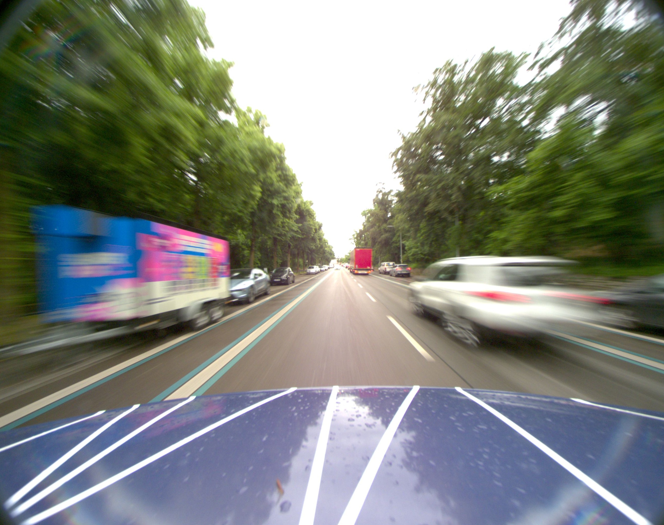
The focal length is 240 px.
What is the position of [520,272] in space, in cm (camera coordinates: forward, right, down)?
(326, 262, 14)

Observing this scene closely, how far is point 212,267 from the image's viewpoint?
720cm

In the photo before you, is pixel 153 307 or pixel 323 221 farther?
pixel 323 221

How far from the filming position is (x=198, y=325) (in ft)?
19.8

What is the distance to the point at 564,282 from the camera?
2925 mm

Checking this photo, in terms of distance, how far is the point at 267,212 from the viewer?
986 inches

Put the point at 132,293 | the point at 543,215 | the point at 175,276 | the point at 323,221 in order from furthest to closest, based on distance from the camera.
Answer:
the point at 323,221 > the point at 543,215 > the point at 175,276 > the point at 132,293

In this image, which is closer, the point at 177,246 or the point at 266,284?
the point at 177,246

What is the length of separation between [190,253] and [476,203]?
67.0 feet

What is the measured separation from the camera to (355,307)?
29.9 ft

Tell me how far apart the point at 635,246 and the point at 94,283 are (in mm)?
18538

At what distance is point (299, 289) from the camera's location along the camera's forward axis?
54.7 feet

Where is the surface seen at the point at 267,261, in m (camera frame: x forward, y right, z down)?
(48.82, -13.03, -0.11)

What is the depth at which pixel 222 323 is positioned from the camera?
24.1 feet

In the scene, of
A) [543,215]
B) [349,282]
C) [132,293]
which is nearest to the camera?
[132,293]

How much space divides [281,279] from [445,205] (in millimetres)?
14389

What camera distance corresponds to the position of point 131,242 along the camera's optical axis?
4540 millimetres

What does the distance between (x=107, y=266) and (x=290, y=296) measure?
887 centimetres

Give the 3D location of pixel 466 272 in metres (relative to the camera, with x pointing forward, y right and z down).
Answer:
(4.54, 2.60, 0.20)

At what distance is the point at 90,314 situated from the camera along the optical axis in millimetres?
4573

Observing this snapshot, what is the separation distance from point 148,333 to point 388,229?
151 ft

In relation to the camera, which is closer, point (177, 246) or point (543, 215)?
point (177, 246)

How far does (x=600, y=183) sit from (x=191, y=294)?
56.9 feet
